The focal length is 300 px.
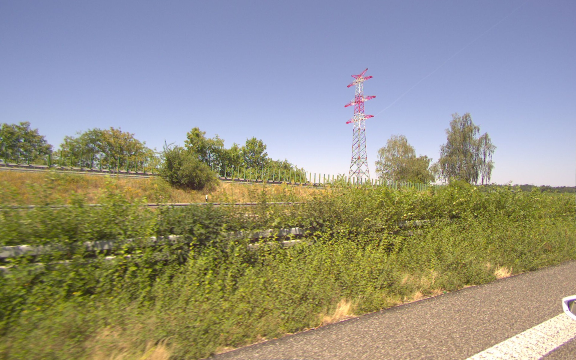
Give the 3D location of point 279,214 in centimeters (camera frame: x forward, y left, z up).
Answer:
(438, 16, -47)

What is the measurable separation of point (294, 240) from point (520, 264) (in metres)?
4.33

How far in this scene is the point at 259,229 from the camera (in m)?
4.31

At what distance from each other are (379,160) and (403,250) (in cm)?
5208

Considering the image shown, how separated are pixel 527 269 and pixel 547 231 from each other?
2.68m

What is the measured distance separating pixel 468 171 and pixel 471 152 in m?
4.59

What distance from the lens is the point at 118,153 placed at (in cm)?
3162

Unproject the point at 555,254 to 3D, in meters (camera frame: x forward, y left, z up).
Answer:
(6.19, -5.56, -1.46)

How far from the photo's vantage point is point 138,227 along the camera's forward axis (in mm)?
3592

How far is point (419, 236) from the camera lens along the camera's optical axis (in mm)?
6126

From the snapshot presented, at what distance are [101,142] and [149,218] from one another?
113 ft

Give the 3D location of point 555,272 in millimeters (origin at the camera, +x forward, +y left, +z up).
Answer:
(5075, -4562, -1498)

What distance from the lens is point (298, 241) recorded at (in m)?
3.77

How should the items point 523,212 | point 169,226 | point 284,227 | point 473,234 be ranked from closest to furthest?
point 169,226 < point 284,227 < point 473,234 < point 523,212

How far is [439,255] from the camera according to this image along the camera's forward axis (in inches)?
203

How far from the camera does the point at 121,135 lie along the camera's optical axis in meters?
32.4

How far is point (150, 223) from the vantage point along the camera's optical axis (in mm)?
3620

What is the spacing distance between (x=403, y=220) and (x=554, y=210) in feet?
22.9

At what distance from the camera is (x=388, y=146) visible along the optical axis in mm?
53246

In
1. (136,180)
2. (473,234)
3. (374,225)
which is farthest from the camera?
(136,180)

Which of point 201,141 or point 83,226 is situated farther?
point 201,141

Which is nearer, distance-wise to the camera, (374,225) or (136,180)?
(374,225)

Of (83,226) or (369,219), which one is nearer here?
(83,226)
